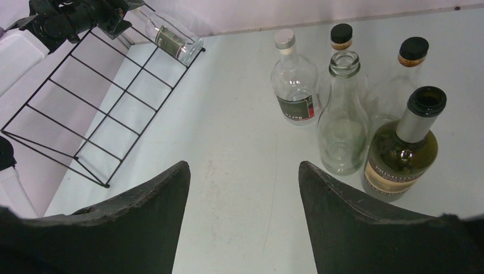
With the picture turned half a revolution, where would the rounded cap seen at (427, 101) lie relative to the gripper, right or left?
left
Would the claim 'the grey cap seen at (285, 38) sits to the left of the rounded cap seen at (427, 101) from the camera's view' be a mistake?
no
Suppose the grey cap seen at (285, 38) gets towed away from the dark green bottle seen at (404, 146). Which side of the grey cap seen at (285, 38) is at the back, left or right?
right
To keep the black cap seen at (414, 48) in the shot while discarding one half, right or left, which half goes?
left
